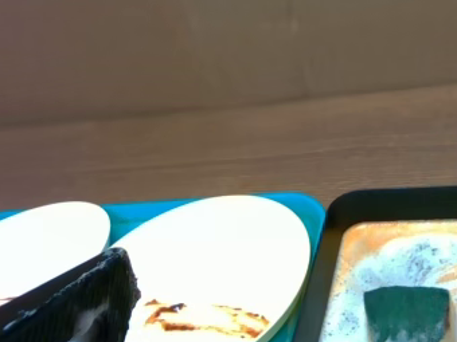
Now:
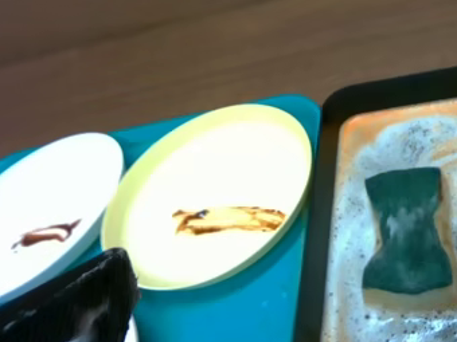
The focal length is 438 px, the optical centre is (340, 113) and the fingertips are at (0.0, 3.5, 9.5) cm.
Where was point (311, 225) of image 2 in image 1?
[296, 339]
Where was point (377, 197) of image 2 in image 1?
[375, 315]
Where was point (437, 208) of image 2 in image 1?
[442, 337]
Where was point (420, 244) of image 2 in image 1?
out of view
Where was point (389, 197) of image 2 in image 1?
[389, 317]
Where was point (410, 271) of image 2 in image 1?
out of view
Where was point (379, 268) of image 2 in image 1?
out of view
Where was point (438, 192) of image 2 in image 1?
[445, 319]
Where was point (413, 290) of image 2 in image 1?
out of view
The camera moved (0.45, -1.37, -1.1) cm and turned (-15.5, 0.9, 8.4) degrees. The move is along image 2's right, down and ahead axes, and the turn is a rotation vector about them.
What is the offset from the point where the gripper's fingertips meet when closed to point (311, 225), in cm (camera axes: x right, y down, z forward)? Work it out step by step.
In image 1: (296, 339)
Lens distortion: small
Corrected for the turn = (296, 339) rotated by (15.5, -0.9, -8.4) degrees = (316, 209)
Shift in y = 209 - 225 = -16 px
Pixels from centre = 209 - 113 = 96 px
Depth = (focal length * move down - pixels from centre * move ahead) / shift = (438 * (-1.37) - 96 * (-1.1)) / (-16) = (-600.06 - (-105.6)) / (-16) = -494.46 / (-16) = 30.9 cm
Right of the camera = (x - centre x) * depth / focal length = (311 - 340) * 30.9 / 438 = -2.0 cm
Down from the camera = (y - centre y) * depth / focal length = (225 - 113) * 30.9 / 438 = 7.9 cm
From the fingertips = (right, down, depth) - fingertips = (-2.0, 7.9, 30.9) - (0.0, 3.5, 9.5) = (-2.0, 4.4, 21.4) cm
Between the fingers? no
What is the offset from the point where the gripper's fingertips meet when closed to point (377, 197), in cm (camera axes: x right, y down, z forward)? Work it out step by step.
In image 1: (375, 315)
Lens distortion: small
Corrected for the turn = (375, 315) rotated by (15.5, -0.9, -8.4) degrees = (384, 179)
Shift in y = 179 - 197 = -18 px
Pixels from centre = 179 - 113 = 66 px
Depth = (focal length * move down - pixels from centre * move ahead) / shift = (438 * (-1.37) - 66 * (-1.1)) / (-18) = (-600.06 - (-72.6)) / (-18) = -527.46 / (-18) = 29.3 cm
Right of the camera = (x - centre x) * depth / focal length = (377 - 340) * 29.3 / 438 = 2.5 cm
Down from the camera = (y - centre y) * depth / focal length = (197 - 113) * 29.3 / 438 = 5.6 cm
From the fingertips = (right, down, depth) - fingertips = (2.5, 5.6, 29.3) - (0.0, 3.5, 9.5) = (2.5, 2.1, 19.8) cm
Between the fingers? no
